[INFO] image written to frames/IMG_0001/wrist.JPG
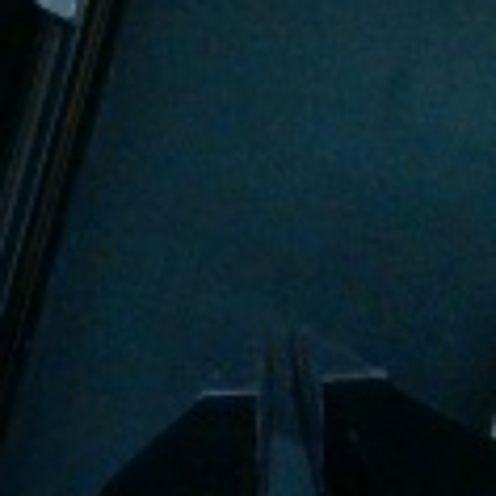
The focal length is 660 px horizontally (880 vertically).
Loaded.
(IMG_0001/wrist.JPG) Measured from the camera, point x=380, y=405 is 10.4 cm away.
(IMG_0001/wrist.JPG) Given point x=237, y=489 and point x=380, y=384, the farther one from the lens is point x=380, y=384.
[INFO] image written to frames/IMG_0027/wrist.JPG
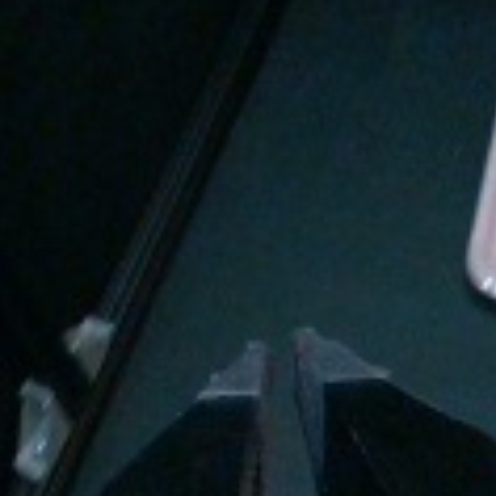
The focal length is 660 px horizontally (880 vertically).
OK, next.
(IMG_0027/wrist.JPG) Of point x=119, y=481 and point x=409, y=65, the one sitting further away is point x=409, y=65.
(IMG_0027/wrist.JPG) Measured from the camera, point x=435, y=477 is 8.2 cm away.
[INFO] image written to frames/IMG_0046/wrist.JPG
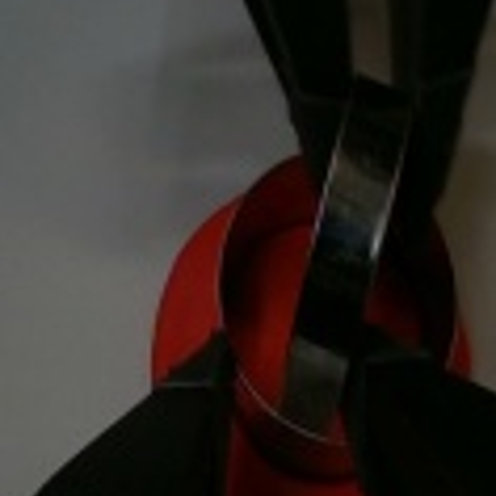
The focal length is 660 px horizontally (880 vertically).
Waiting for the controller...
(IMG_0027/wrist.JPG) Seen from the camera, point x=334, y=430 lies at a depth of 10.9 cm.
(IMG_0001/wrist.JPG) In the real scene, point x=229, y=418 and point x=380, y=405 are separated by 2.4 cm, point to point.
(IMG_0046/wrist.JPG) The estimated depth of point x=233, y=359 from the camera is 12.9 cm.
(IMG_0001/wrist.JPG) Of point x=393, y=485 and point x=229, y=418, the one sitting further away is point x=229, y=418.
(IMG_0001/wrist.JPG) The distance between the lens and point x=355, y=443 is 9.5 cm.
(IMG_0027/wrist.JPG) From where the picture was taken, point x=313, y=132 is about 44.7 cm away.
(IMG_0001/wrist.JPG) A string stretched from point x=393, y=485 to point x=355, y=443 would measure 1.3 cm.
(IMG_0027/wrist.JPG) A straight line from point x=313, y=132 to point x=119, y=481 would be 37.3 cm long.
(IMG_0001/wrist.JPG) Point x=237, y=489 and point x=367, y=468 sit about 1.8 cm from each other.
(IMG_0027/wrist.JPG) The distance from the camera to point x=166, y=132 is 42.2 cm.
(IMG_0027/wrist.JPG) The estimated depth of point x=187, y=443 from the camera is 9.8 cm.
